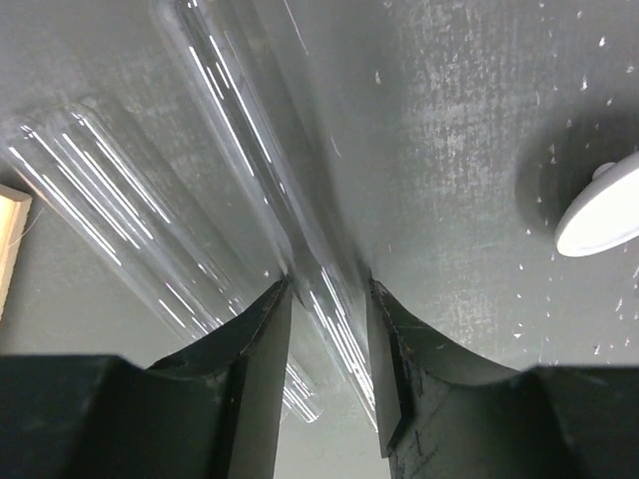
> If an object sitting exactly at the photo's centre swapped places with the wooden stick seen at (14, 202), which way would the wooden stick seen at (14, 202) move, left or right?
right
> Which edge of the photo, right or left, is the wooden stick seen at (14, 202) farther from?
right
